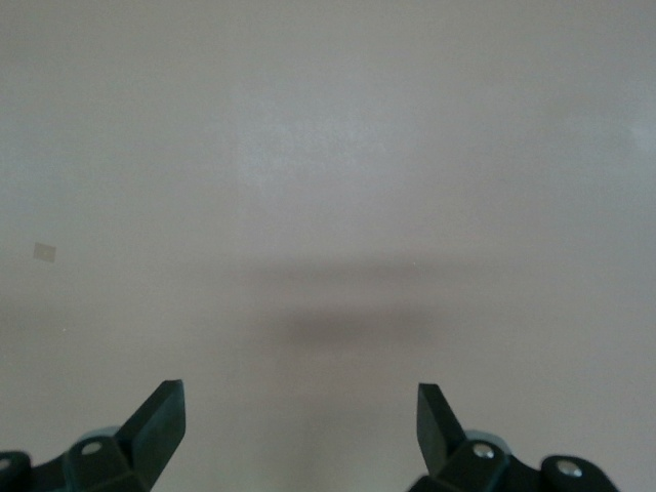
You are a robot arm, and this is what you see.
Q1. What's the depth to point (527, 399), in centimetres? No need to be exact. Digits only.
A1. 59

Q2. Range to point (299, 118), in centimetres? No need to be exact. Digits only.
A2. 54

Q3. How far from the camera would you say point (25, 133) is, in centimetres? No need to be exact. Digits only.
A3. 54

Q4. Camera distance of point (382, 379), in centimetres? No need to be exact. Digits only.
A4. 59

